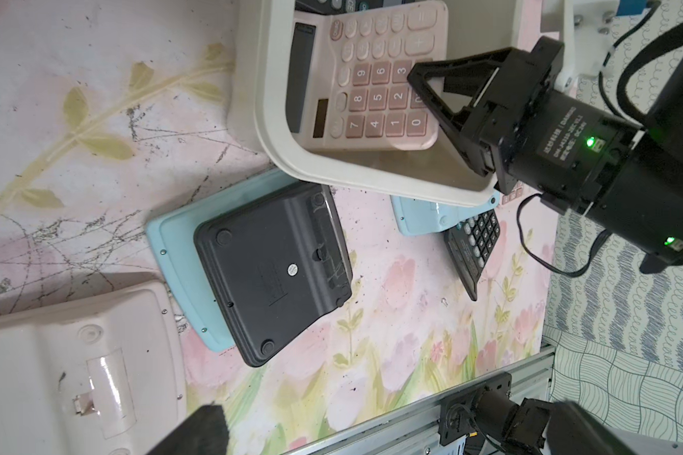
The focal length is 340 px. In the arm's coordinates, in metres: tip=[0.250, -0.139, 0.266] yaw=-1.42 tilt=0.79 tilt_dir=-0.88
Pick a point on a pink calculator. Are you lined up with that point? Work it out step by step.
Pink calculator: pixel (355, 106)
Where the gripper would land if it went straight down: (193, 276)
Offset right in the picture ≈ 0.118 m
Offset up in the picture ≈ 0.129 m
Picture right, in the arm's axes = (cos(yaw), sin(yaw)) = (cos(-1.42), sin(-1.42)) = (0.150, -0.989)
Picture up, in the arm's axes = (-sin(yaw), cos(yaw)) = (0.989, 0.150)
Move = offset right × picture right + offset up × picture up = 0.118 × (0.150, -0.989) + 0.129 × (0.989, 0.150) = (0.145, -0.097) m
New position = tip + move = (0.250, -0.139) + (0.145, -0.097) = (0.395, -0.236) m
Length of the move = √(0.145² + (-0.097)²) = 0.174 m
Lined up (within 0.02 m)? 0.174 ≥ 0.02, so no
